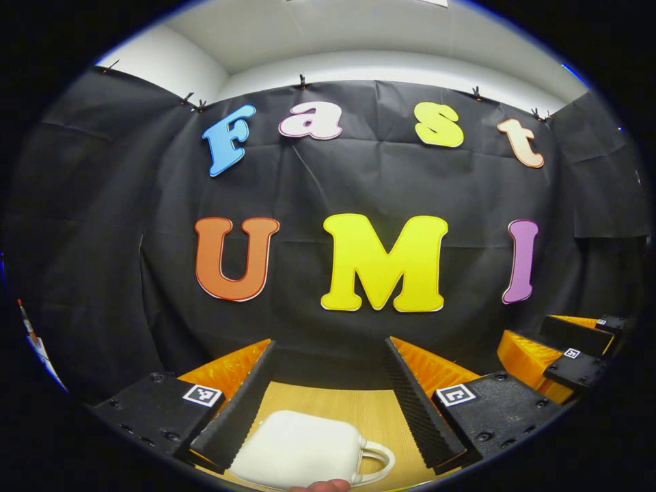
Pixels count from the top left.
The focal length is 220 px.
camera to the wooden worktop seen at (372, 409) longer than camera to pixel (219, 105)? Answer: no
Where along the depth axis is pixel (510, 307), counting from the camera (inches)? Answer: Depth: 20.2 inches.
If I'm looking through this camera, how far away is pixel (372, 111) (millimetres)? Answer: Depth: 609 millimetres.
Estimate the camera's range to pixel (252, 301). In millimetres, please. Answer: Pixel (252, 301) sits about 606 millimetres away.
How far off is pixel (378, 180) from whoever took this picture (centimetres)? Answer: 58.7 centimetres or so.
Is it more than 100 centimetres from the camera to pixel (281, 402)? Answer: no
